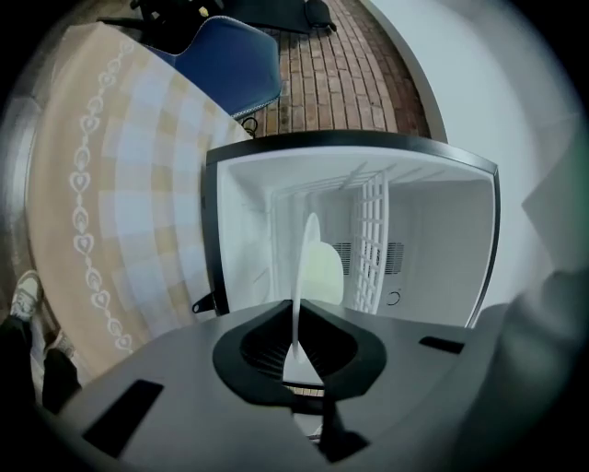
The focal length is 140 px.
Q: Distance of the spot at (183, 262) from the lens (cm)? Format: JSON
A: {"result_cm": 15.9}
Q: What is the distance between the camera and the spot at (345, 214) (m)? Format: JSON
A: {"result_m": 0.336}
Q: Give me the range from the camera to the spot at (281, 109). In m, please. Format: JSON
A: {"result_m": 0.498}
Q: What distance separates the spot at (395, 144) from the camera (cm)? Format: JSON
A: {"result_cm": 11.7}
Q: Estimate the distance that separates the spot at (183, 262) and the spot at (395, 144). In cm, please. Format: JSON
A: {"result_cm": 30.0}
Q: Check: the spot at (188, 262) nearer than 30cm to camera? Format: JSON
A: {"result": true}
